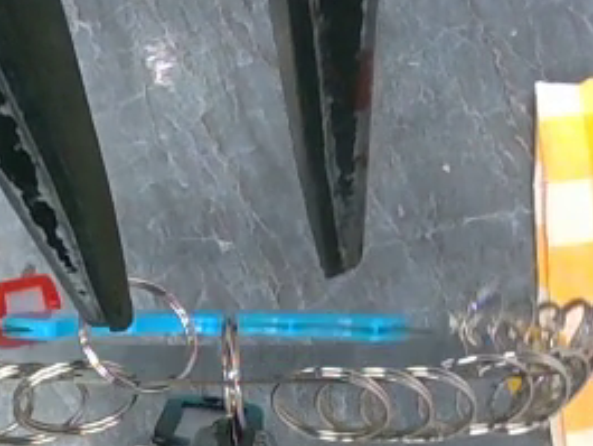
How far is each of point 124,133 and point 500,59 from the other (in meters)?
0.16

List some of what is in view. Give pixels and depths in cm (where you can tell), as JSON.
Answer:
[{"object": "dark tag", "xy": [175, 426], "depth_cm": 33.9}, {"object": "red key tag", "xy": [19, 301]}, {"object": "keyring", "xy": [408, 400]}]

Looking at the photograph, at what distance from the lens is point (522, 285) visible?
0.37 meters

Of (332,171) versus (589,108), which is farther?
(589,108)

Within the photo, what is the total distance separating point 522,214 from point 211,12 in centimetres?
15.1

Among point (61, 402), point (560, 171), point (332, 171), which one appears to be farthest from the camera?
point (560, 171)

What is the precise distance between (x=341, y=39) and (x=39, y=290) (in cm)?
26.4

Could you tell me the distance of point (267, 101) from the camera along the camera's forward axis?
35.8cm

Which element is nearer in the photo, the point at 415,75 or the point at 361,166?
the point at 361,166

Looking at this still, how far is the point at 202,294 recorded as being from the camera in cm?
34.6

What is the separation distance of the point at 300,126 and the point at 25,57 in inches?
1.22

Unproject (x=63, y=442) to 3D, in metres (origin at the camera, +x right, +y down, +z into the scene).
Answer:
(-0.092, 0.086, 0.333)

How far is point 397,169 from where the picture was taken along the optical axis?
0.36m

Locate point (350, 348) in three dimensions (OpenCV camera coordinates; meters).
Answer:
(0.022, 0.051, 0.355)

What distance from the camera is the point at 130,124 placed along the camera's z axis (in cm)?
34.8

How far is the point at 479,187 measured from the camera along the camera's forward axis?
0.37 m

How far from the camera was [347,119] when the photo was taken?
100mm

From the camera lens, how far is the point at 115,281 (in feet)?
0.38
